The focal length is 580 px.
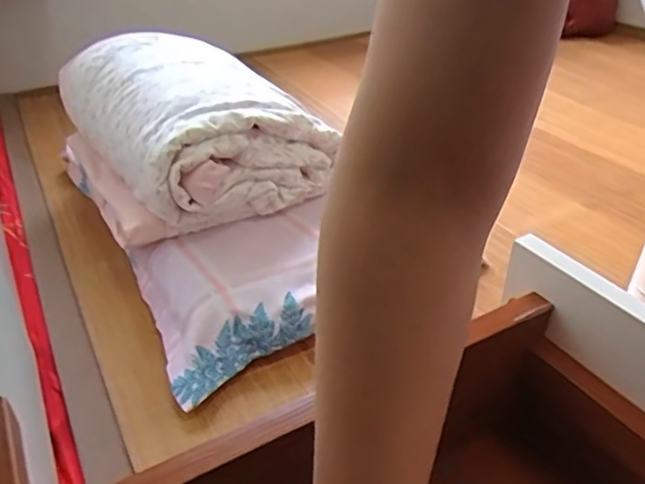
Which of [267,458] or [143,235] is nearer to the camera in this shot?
[267,458]

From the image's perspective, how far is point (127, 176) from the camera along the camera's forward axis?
0.850 meters

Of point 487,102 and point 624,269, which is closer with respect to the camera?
point 487,102

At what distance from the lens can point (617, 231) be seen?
1075 mm

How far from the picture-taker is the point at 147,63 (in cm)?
92.2

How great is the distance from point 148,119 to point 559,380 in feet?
2.056

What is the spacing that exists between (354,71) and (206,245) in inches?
44.87

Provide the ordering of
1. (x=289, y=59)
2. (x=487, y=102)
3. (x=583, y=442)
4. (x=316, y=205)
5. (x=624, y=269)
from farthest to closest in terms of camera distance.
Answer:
(x=289, y=59)
(x=624, y=269)
(x=316, y=205)
(x=583, y=442)
(x=487, y=102)

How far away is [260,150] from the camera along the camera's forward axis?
816mm

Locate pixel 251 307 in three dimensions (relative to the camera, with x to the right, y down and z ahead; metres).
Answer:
(-0.090, 0.082, 0.722)

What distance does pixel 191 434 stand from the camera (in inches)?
25.52

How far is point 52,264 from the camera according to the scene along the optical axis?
3.705 feet

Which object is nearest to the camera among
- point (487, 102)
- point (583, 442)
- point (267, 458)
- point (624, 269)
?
point (487, 102)

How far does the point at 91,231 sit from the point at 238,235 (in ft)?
1.323

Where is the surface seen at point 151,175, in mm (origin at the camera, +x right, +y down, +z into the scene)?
(-226, -88, 760)

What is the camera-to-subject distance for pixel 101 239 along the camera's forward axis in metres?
1.096

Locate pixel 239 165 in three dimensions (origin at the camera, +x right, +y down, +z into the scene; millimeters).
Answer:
(-116, -106, 805)

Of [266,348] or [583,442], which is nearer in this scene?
[583,442]

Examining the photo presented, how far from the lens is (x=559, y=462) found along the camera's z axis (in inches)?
15.62

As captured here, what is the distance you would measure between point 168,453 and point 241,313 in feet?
0.591

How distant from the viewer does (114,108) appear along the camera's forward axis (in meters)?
0.875

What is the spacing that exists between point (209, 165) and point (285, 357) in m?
0.268

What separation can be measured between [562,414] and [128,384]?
513 mm
